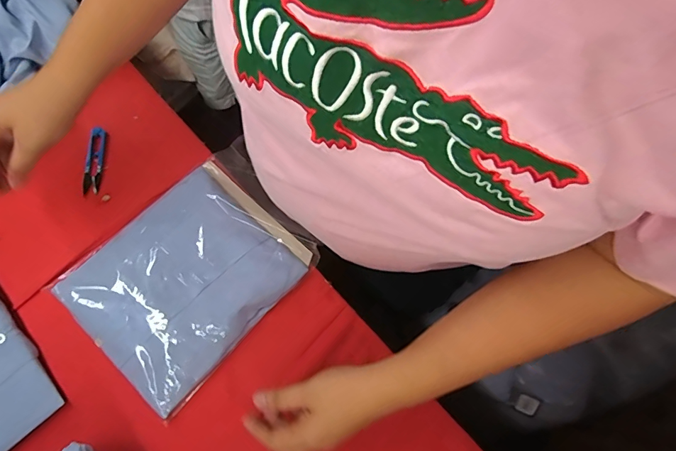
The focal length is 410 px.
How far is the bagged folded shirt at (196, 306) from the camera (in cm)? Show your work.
Endpoints: (106, 355), (257, 205)
True span ≈ 26.4 cm
Apparent span = √((257 − 106)² + (355 − 205)²) = 213 px
Depth = focal length × true span / apparent span = 410 × 26.4 / 213 = 50.8 cm
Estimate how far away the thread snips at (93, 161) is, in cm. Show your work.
Endpoints: (96, 127), (87, 194)
True span ≈ 9.4 cm
Apparent span = √((96 − 87)² + (194 − 127)²) = 68 px
Depth = focal length × true span / apparent span = 410 × 9.4 / 68 = 56.7 cm
